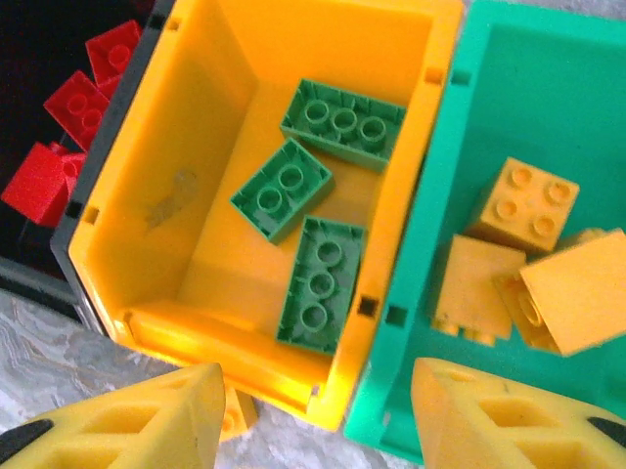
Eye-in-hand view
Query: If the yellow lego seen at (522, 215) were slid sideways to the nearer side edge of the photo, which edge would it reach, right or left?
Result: Right
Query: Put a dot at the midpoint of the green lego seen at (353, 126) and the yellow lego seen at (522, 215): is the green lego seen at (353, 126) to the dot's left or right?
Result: Left
